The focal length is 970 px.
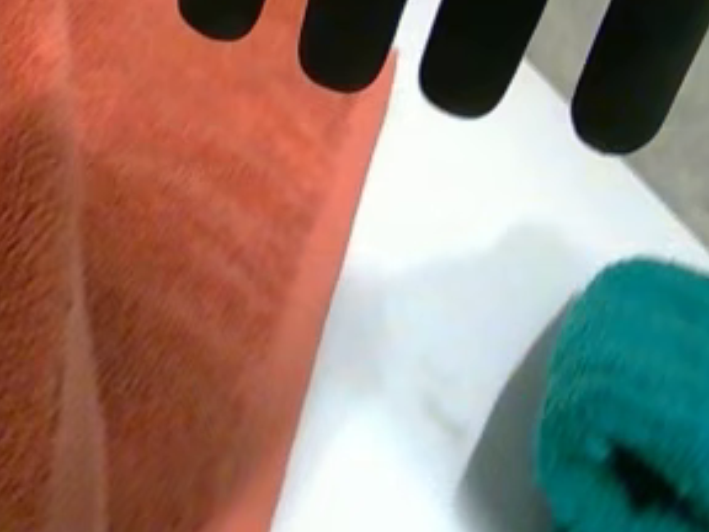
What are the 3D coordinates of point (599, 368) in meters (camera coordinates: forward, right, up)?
(0.259, 0.063, -0.026)

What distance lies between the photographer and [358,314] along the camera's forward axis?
1.014ft

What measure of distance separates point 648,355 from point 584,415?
4.9 centimetres

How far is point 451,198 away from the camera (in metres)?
0.42

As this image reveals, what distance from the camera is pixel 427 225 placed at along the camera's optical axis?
1.254 ft

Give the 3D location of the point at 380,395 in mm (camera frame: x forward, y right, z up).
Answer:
(289, 7, -38)

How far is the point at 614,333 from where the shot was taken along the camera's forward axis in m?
0.30

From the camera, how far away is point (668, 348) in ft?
0.96

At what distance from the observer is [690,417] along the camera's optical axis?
239 mm

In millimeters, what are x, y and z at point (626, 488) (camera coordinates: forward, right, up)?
(247, 66, -54)

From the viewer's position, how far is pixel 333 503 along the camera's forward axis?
0.806 ft

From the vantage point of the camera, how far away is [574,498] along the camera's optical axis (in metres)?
0.24

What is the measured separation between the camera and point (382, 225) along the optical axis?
357 millimetres

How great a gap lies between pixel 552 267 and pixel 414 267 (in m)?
0.11
